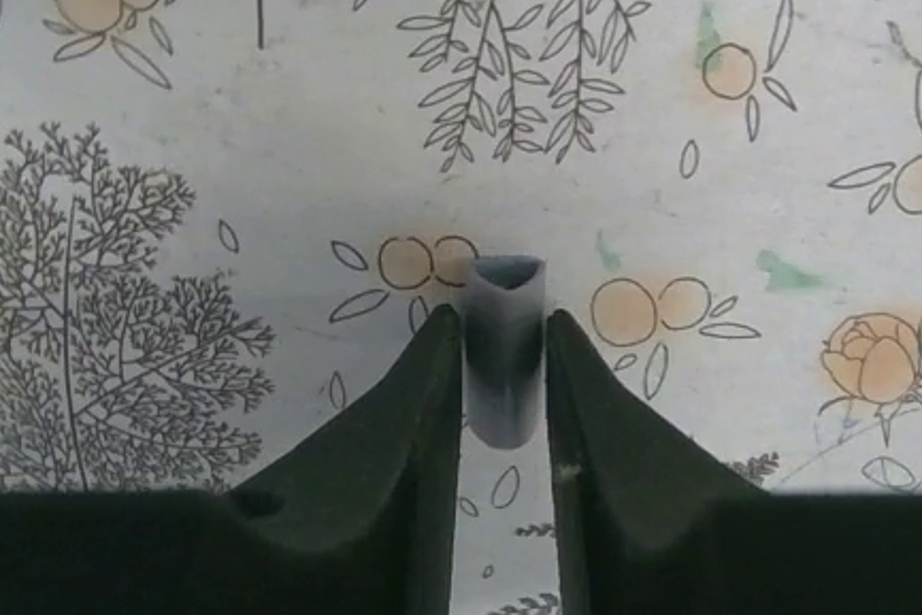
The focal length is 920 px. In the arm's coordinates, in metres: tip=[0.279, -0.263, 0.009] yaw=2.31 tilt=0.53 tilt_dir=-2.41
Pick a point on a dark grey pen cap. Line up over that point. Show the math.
Dark grey pen cap: at (507, 298)
Going straight down, the gripper lands at: (508, 322)
Offset right in the picture ≈ 0.000 m
Offset up in the picture ≈ 0.004 m
Picture right, in the arm's axes = (cos(yaw), sin(yaw)) = (cos(2.31), sin(2.31)) = (-0.674, 0.739)
Picture up, in the arm's axes = (-sin(yaw), cos(yaw)) = (-0.739, -0.674)
Move = offset right * picture right + offset up * picture up = 0.000 * (-0.674, 0.739) + 0.004 * (-0.739, -0.674) = (-0.003, -0.003) m
Goal = tip + move = (0.279, -0.263) + (-0.003, -0.003) = (0.276, -0.266) m
Distance to move = sqrt((-0.003)^2 + (-0.003)^2) = 0.004 m
Lined up already (within 0.02 m)? 0.004 < 0.02, so yes
